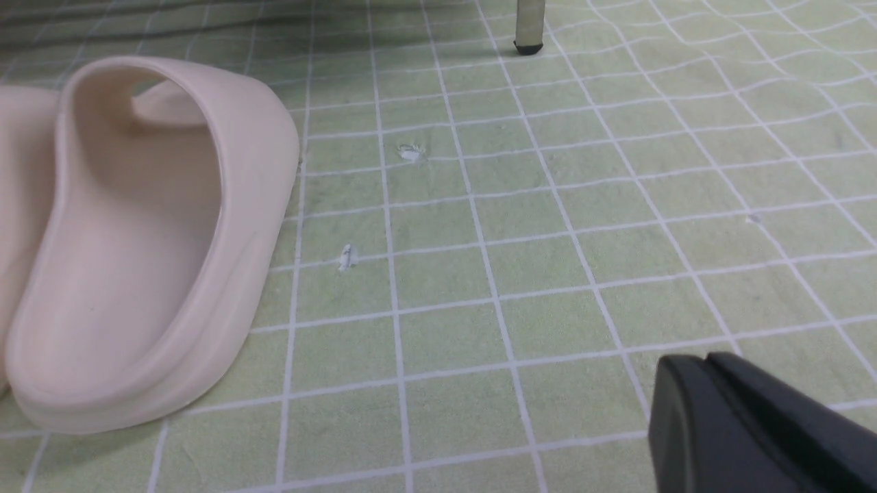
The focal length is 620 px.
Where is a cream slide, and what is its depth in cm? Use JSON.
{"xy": [144, 233], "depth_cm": 31.3}
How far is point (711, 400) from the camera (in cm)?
9.7
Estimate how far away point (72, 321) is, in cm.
26.8
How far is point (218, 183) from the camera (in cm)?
34.4
